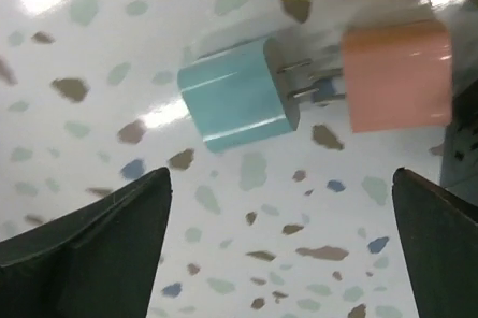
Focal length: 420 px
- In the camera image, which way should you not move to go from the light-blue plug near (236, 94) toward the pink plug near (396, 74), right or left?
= left
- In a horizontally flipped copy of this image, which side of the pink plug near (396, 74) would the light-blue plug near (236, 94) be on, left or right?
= right
